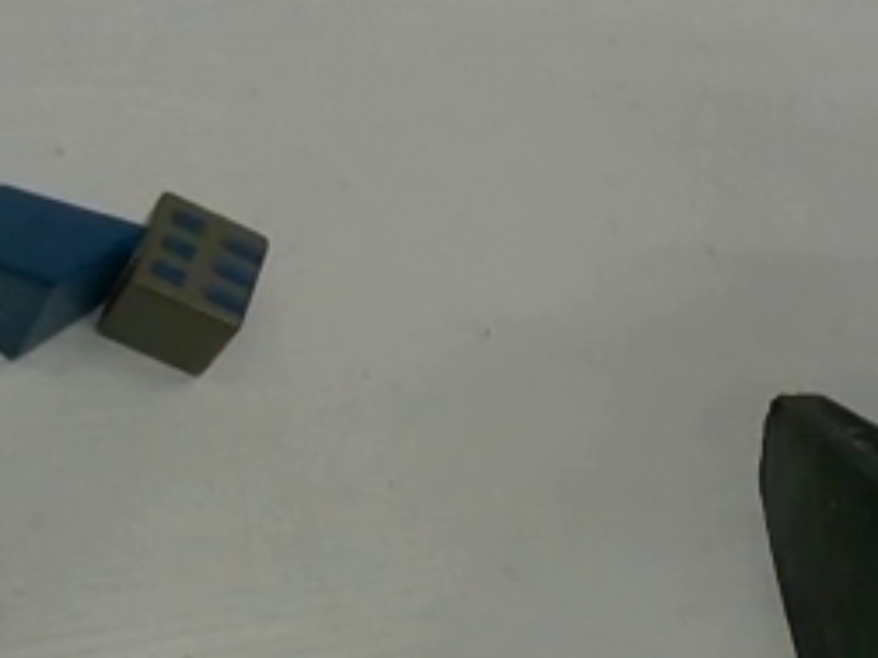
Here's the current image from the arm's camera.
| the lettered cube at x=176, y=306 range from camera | 32 cm. |
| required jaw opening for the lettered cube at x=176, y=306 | 3 cm. |
